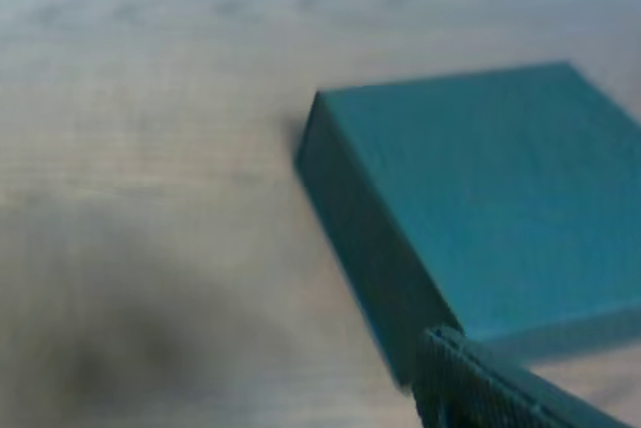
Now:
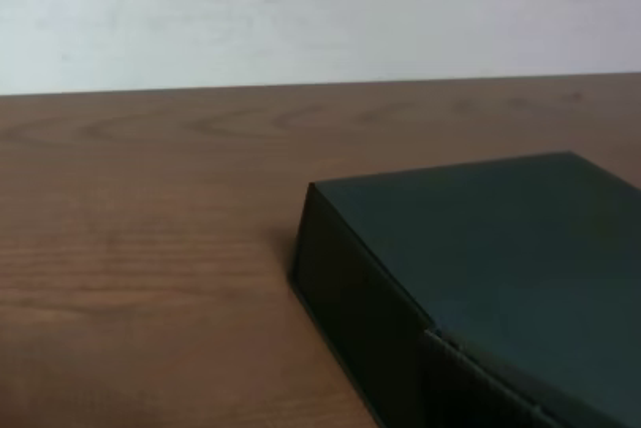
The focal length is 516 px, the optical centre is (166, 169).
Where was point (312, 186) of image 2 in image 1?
[318, 95]
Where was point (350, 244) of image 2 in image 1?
[343, 151]
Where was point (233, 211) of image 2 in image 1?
[251, 101]
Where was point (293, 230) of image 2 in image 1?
[300, 127]
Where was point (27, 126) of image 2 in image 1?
[61, 8]
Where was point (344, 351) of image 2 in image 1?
[331, 231]
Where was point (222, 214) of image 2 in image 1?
[241, 104]
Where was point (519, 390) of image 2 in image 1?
on the gripper
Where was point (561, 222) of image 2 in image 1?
[530, 136]
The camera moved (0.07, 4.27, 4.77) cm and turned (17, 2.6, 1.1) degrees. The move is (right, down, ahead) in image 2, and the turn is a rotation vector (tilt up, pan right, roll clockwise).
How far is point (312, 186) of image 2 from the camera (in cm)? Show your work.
Same point in image 1: (318, 95)
Lens distortion: small
Corrected for the turn = (318, 95) rotated by (-17, -2.6, -1.1) degrees = (293, 247)
Shift in y = 247 − 186 = 61 px
Pixels from centre = 247 − 169 = 78 px
Depth = (focal length × move down − pixels from centre × move ahead) ÷ shift = (516 × 4.27 − 78 × 4.77) ÷ 61 = (2203.32 − 372.06) ÷ 61 = 1831.26 ÷ 61 = 30.0 cm
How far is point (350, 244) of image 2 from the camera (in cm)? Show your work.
Same point in image 1: (343, 151)
Lens distortion: small
Corrected for the turn = (343, 151) rotated by (-17, -2.6, -1.1) degrees = (324, 303)
Shift in y = 303 − 244 = 59 px
Pixels from centre = 303 − 169 = 134 px
Depth = (focal length × move down − pixels from centre × move ahead) ÷ shift = (516 × 4.27 − 134 × 4.77) ÷ 59 = (2203.32 − 639.18) ÷ 59 = 1564.14 ÷ 59 = 26.5 cm
